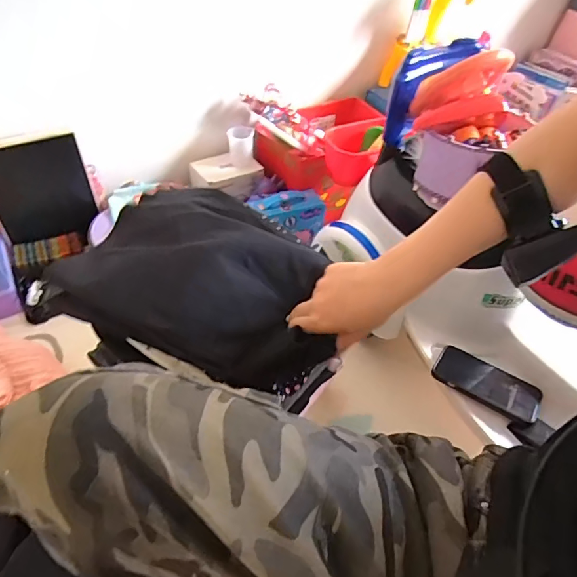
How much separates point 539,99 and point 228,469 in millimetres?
1345

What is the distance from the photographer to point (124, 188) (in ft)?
3.160

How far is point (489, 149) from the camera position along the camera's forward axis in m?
0.551

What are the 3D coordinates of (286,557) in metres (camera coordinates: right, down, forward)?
(-0.001, 0.172, 0.286)

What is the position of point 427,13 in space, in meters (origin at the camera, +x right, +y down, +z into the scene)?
(0.313, -0.622, 1.008)

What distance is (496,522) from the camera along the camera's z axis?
0.329 meters

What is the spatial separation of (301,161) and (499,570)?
2.608 feet

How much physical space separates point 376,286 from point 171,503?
24.0cm

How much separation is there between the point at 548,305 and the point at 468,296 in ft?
0.514

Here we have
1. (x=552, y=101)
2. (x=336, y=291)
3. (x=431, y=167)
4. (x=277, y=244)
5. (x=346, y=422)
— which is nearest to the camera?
(x=336, y=291)

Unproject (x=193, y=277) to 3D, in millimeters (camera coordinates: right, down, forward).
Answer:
(-106, -12, 497)

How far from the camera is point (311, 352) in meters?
0.504

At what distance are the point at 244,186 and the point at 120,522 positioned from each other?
82.7cm

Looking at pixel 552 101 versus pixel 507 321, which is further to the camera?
pixel 552 101

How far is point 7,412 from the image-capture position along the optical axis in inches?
10.58

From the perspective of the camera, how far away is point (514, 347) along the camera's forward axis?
0.679m

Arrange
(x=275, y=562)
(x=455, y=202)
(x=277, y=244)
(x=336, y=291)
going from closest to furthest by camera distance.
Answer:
(x=275, y=562) < (x=455, y=202) < (x=336, y=291) < (x=277, y=244)

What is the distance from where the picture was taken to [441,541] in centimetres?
32.9

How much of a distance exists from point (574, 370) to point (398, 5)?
2.670 ft

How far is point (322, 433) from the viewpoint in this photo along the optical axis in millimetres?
358

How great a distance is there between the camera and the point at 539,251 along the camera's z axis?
35.8 cm

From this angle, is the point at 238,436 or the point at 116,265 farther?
the point at 116,265

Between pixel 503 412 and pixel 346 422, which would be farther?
pixel 346 422
